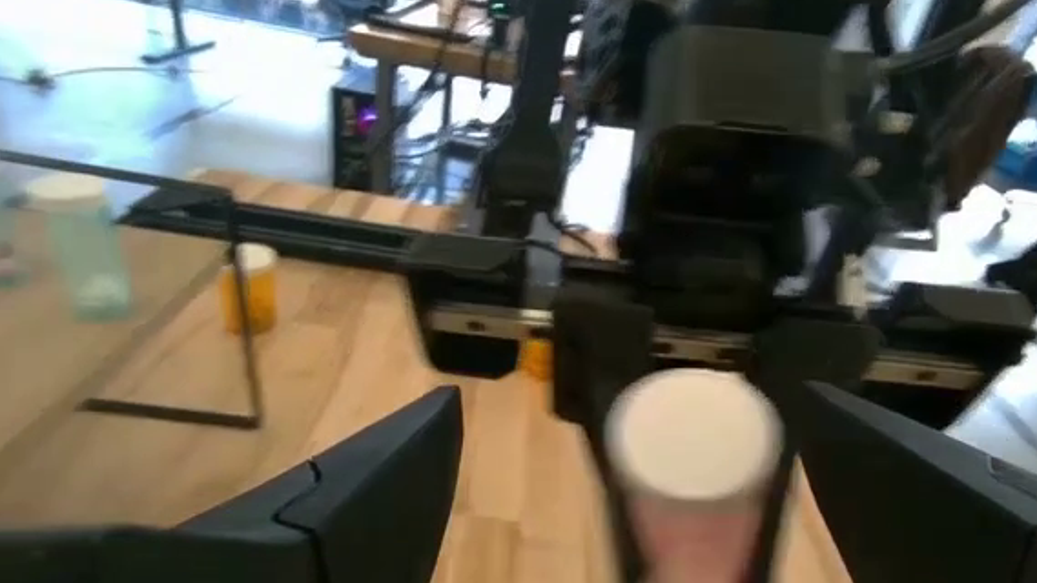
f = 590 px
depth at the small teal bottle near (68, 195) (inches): 9.4
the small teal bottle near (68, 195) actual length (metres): 0.066
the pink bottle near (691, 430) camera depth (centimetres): 9.9
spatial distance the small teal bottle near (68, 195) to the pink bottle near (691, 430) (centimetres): 27.4
